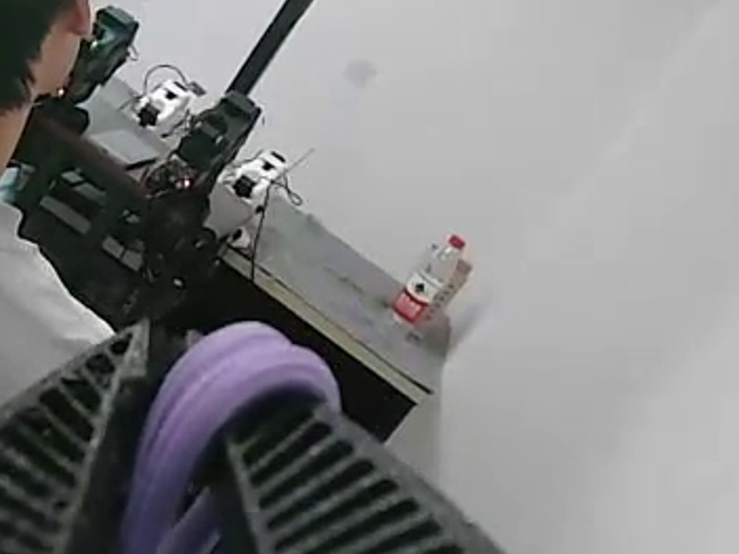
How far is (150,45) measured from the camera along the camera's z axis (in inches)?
95.67

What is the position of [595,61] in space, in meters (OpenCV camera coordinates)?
(0.530, -0.511, 2.304)

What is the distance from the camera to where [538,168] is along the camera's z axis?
235.7 cm

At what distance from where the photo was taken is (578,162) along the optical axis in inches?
92.45

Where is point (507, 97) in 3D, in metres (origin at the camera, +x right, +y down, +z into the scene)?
(0.332, -0.436, 2.340)

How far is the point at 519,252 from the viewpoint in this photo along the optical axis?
2404 mm

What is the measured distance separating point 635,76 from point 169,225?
1359 millimetres

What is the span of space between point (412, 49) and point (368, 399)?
88.6 centimetres

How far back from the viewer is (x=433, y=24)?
2.330 meters

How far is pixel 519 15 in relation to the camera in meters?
2.306

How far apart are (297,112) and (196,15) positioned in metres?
0.371

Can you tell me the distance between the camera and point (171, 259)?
1.421m

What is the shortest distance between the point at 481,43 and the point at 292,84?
47.7 cm

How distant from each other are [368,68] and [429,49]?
156 millimetres

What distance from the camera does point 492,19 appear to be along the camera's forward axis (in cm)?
231.5

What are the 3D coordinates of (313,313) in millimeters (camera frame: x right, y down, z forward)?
(-106, 71, 1835)

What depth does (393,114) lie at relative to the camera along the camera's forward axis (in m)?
2.374

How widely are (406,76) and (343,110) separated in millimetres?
177
